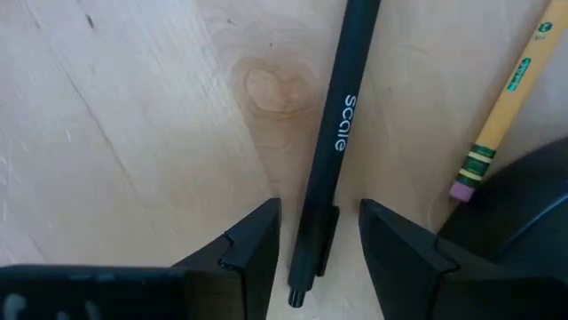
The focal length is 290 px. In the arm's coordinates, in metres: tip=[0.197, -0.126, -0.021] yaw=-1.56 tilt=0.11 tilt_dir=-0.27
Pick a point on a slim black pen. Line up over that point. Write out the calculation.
Slim black pen: pixel (333, 152)
Where the gripper would land: (313, 213)
Error right in the image: about 0.005 m
Error up in the image: about 0.025 m
Image right, in the arm's axes = (cos(yaw), sin(yaw)) = (cos(-1.56), sin(-1.56)) = (0.011, -1.000)
Image up, in the arm's axes = (-sin(yaw), cos(yaw)) = (1.000, 0.011)
Move = error right * image right + error up * image up = 0.005 * (0.011, -1.000) + 0.025 * (1.000, 0.011) = (0.025, -0.005) m
New position = tip + move = (0.197, -0.126) + (0.025, -0.005) = (0.222, -0.131) m
Length of the move = sqrt(0.025^2 + (-0.005)^2) = 0.025 m
Lined up before moving (within 0.02 m)? 0.025 >= 0.02, so no
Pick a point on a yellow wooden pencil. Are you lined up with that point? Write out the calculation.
Yellow wooden pencil: pixel (497, 116)
Where the gripper would land: (313, 213)
Error right in the image: about 0.060 m
Error up in the image: about 0.036 m
Image right, in the arm's axes = (cos(yaw), sin(yaw)) = (cos(-1.56), sin(-1.56)) = (0.011, -1.000)
Image up, in the arm's axes = (-sin(yaw), cos(yaw)) = (1.000, 0.011)
Move = error right * image right + error up * image up = 0.060 * (0.011, -1.000) + 0.036 * (1.000, 0.011) = (0.037, -0.060) m
New position = tip + move = (0.197, -0.126) + (0.037, -0.060) = (0.234, -0.186) m
Length of the move = sqrt(0.037^2 + (-0.060)^2) = 0.070 m
Lined up (within 0.02 m)? 0.070 >= 0.02, so no
